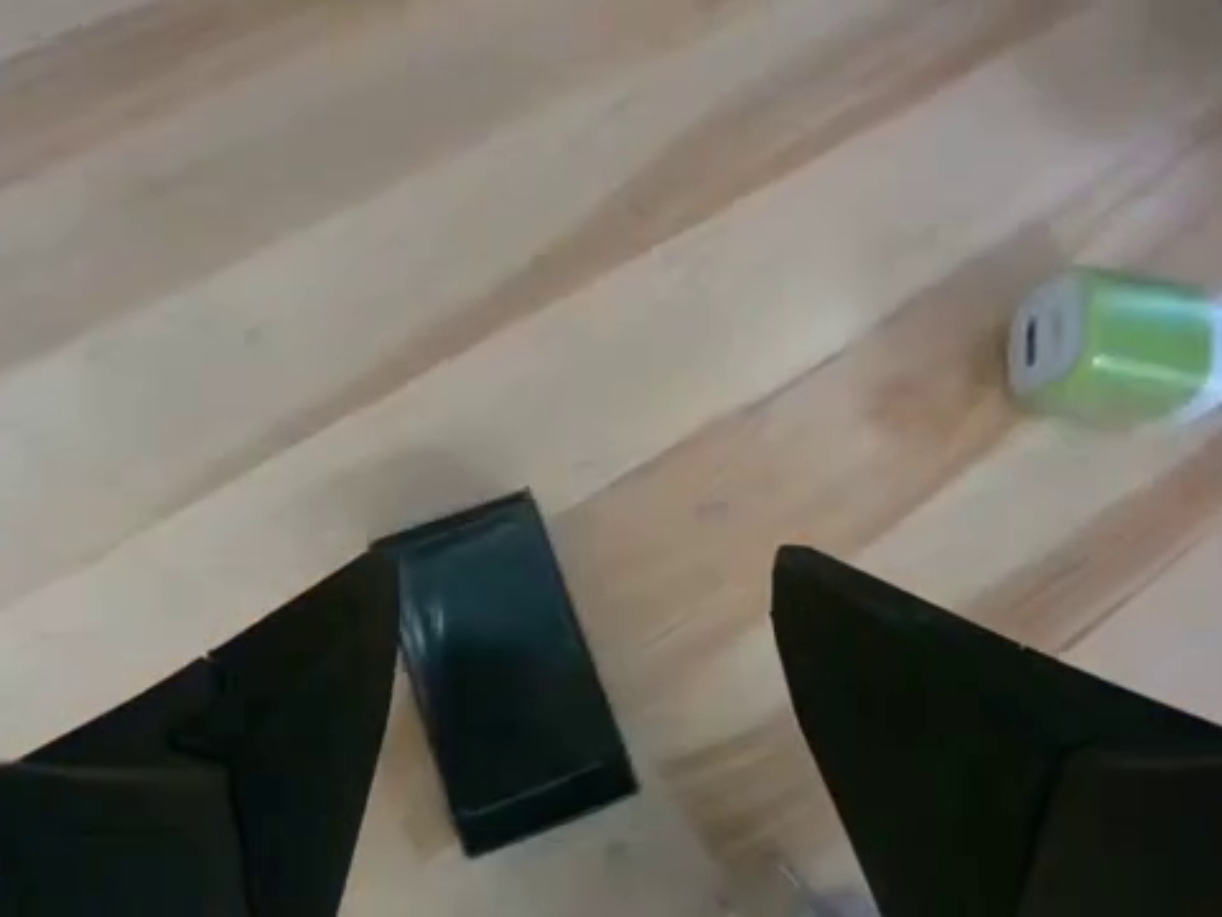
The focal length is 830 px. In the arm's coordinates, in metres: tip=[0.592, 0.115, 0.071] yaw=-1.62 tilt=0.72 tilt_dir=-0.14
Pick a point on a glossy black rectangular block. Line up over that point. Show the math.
Glossy black rectangular block: at (497, 668)
Where the gripper would land: (555, 643)
Gap right in the picture ≈ -0.011 m
Gap up in the picture ≈ -0.005 m
Picture right, in the arm's axes = (cos(yaw), sin(yaw)) = (cos(-1.62), sin(-1.62)) = (-0.049, -0.999)
Picture up, in the arm's axes = (-sin(yaw), cos(yaw)) = (0.999, -0.049)
Move = gap right · picture right + gap up · picture up = -0.011 · (-0.049, -0.999) + (-0.005) · (0.999, -0.049) = (-0.004, 0.011) m
Target = tip + move = (0.592, 0.115) + (-0.004, 0.011) = (0.588, 0.126) m
Distance to move = √((-0.004)² + 0.011²) = 0.012 m
Lined up before moving (within 0.02 m)? 0.012 < 0.02, so yes
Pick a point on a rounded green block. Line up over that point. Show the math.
Rounded green block: at (1123, 345)
Where the gripper would land: (555, 643)
Gap right in the picture ≈ 0.127 m
Gap up in the picture ≈ 0.065 m
Picture right, in the arm's axes = (cos(yaw), sin(yaw)) = (cos(-1.62), sin(-1.62)) = (-0.049, -0.999)
Picture up, in the arm's axes = (-sin(yaw), cos(yaw)) = (0.999, -0.049)
Move = gap right · picture right + gap up · picture up = 0.127 · (-0.049, -0.999) + 0.065 · (0.999, -0.049) = (0.059, -0.130) m
Target = tip + move = (0.592, 0.115) + (0.059, -0.130) = (0.651, -0.015) m
Distance to move = √(0.059² + (-0.130)²) = 0.143 m
Lined up before moving (within 0.02 m)? 0.143 ≥ 0.02, so no
